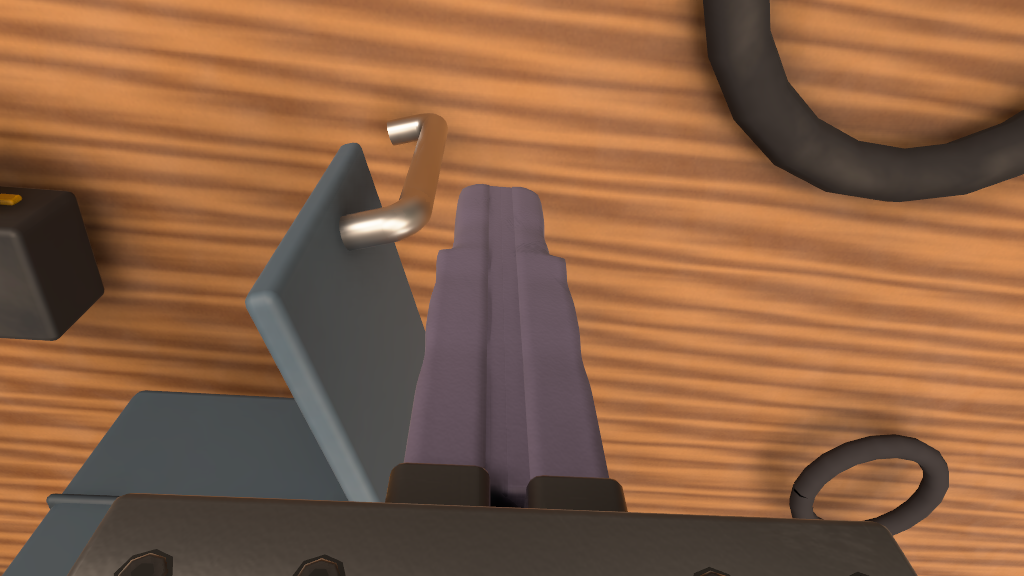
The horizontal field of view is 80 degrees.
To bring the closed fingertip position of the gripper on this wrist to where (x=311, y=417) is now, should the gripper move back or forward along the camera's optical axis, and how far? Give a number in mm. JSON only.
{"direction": "forward", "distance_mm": 52}

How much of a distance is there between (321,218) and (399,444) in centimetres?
11.4

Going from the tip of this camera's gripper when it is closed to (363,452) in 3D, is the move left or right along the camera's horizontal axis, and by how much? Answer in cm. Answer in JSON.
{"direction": "left", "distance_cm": 5.5}

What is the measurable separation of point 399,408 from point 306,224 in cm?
10.8

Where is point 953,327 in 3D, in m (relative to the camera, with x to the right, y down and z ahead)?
(0.370, 0.033, 0.508)

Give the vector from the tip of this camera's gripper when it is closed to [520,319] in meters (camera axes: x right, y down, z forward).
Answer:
(0.005, 0.026, -0.057)

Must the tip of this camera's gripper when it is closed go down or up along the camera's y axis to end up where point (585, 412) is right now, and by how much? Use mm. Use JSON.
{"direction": "down", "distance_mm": 39}

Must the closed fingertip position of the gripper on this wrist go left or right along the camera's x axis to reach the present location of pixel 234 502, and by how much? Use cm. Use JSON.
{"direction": "left", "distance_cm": 2.4}

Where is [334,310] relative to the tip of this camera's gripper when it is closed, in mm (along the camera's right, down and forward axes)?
(-66, 29, 71)

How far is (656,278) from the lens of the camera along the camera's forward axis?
0.47 meters

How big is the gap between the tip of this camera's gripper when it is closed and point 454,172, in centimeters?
26.6

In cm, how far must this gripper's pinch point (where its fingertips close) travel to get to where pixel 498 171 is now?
26.4

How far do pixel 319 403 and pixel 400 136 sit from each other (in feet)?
0.70

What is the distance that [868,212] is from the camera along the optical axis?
0.45 meters

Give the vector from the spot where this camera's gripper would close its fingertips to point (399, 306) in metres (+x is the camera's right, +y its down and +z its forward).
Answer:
(-0.058, 0.030, 0.165)

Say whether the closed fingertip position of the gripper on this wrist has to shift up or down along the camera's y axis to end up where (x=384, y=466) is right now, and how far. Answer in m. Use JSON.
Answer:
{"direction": "down", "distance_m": 0.097}

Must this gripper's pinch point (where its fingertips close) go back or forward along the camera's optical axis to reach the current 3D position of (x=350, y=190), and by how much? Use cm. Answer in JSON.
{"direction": "forward", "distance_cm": 11.8}

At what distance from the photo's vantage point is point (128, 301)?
0.47 metres

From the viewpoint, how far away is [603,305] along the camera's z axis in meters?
0.49

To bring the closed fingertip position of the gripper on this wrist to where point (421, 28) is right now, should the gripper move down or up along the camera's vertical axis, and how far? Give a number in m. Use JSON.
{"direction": "up", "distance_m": 0.139}
